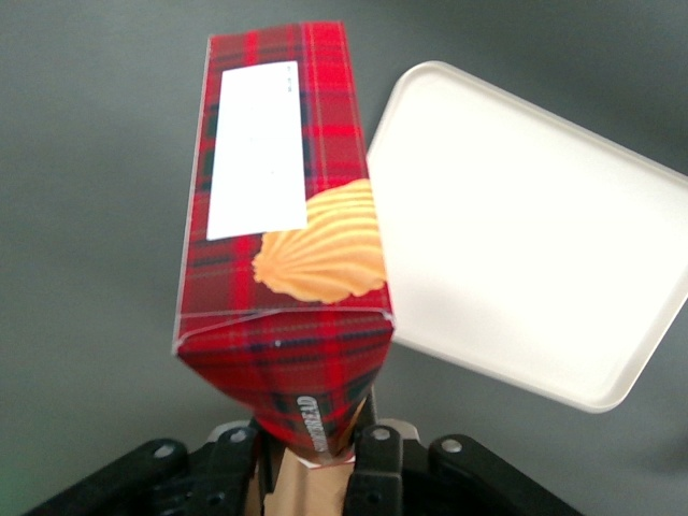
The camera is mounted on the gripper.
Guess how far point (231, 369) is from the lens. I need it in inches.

2.9 in

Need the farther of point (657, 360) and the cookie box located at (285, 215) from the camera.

point (657, 360)

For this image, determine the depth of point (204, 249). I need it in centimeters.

7.6 cm

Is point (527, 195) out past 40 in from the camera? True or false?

false

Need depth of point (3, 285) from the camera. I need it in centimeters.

42.3 cm

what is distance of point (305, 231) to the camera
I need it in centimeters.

7.6 cm

